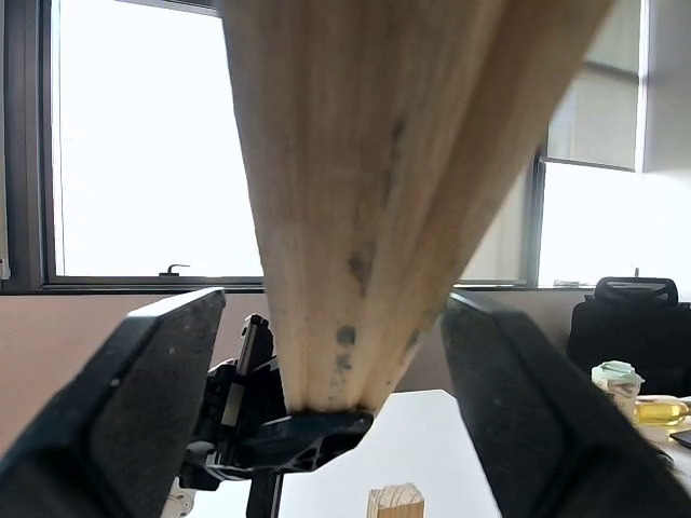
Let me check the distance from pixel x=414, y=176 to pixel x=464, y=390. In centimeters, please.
5.8 cm
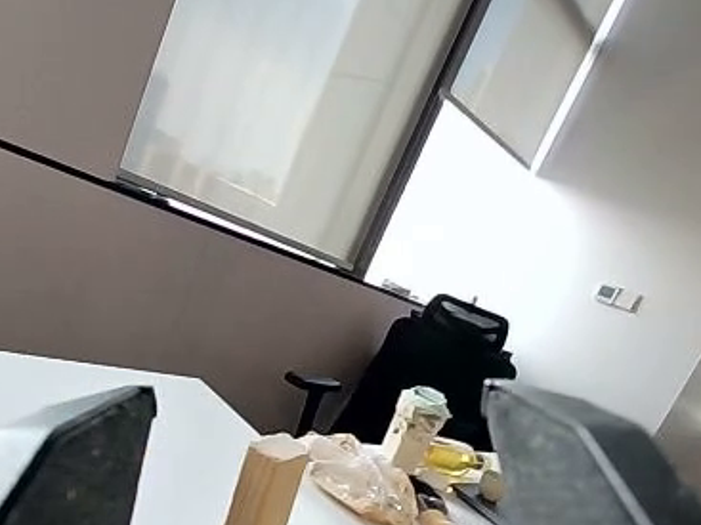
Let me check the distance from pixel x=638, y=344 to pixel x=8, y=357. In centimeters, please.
196.4 cm
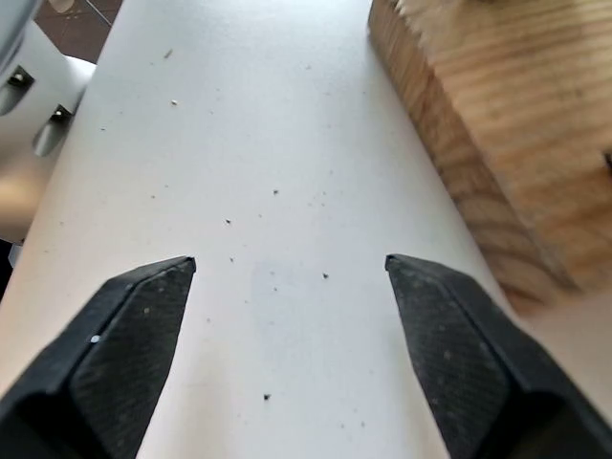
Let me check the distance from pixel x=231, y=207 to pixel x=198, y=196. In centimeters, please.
1.7 cm
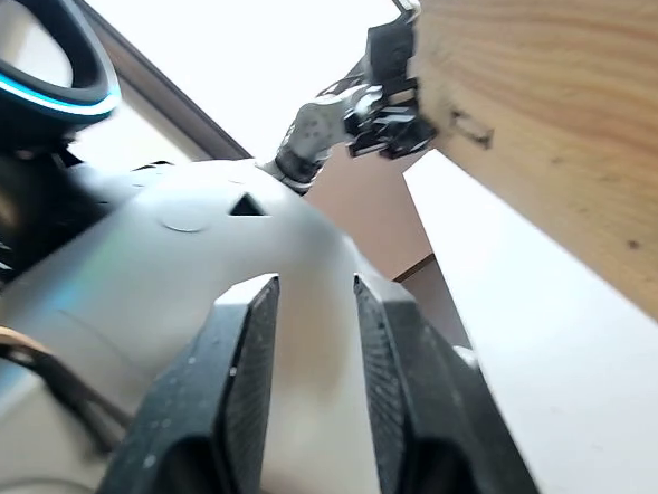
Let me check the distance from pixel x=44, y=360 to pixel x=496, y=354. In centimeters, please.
34.4 cm
